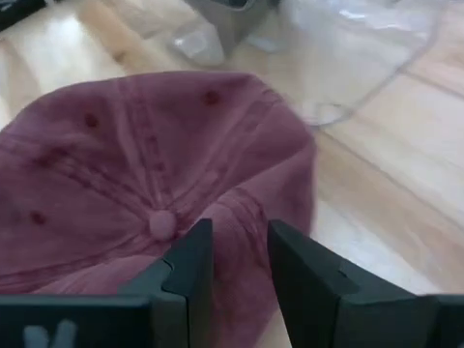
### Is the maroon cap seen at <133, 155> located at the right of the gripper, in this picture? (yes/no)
no

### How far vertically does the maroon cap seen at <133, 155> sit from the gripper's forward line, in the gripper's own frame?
Offset is 0.5 centimetres up.

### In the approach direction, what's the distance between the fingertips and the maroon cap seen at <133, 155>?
The maroon cap seen at <133, 155> is 7.3 centimetres ahead.

